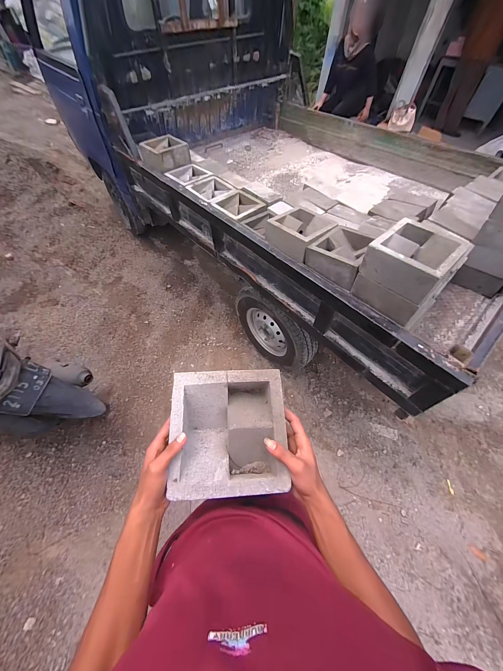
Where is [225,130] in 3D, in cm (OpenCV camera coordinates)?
(-21.0, -164.2, 195.6)

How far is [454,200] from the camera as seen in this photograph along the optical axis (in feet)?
3.638

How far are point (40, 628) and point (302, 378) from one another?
1608mm

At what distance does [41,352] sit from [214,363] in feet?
3.918

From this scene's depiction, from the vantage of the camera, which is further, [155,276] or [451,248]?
[155,276]

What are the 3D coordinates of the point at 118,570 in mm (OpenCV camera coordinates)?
(-182, 321, 334)

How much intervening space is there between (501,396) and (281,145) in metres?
2.386

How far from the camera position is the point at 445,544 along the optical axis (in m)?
1.159

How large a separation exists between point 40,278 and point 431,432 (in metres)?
3.016

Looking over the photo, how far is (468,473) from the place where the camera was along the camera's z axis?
133.2cm

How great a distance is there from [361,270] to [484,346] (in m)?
0.393

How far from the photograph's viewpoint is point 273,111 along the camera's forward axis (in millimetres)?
1992

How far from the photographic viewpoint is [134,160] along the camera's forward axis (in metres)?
1.356

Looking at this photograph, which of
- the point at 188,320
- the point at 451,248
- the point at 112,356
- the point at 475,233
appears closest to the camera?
the point at 451,248

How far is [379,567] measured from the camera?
3.628 feet

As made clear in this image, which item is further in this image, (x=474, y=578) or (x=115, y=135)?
(x=115, y=135)

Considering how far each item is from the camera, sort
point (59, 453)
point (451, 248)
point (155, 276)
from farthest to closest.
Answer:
1. point (155, 276)
2. point (59, 453)
3. point (451, 248)

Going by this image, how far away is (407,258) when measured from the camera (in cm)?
64.1

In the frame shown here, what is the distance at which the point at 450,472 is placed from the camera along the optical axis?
1.336m

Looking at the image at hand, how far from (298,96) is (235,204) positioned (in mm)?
1419

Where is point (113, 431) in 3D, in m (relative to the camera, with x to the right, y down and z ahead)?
(-0.789, 0.550, 1.400)

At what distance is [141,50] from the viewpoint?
1322 mm

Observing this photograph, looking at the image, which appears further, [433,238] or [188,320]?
[188,320]
